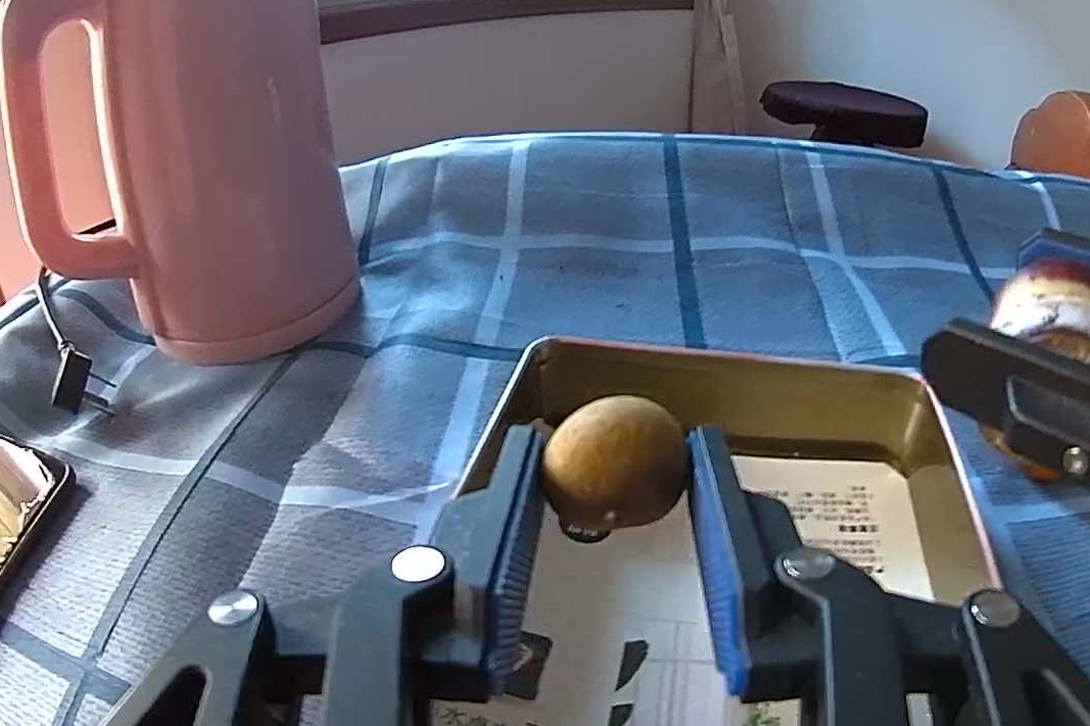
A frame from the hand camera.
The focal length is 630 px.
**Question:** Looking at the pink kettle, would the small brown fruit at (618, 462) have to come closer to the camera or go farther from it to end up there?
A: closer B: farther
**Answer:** B

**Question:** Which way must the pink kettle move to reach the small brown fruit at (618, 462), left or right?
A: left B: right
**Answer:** B

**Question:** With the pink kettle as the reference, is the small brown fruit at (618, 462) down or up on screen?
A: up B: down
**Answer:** B

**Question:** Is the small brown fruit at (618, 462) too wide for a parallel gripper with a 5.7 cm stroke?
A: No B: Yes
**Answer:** A

